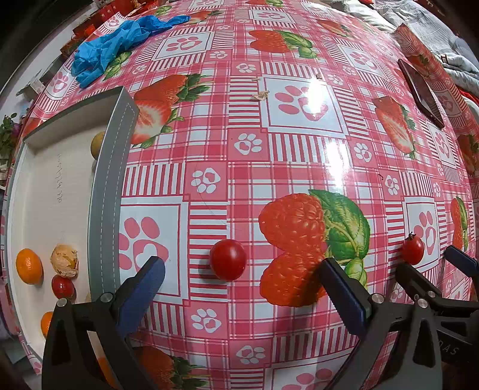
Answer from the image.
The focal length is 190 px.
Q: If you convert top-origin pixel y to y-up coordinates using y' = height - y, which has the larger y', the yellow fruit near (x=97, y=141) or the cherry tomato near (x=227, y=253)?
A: the yellow fruit
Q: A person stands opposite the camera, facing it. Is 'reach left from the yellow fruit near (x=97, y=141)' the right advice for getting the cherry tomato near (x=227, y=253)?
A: yes
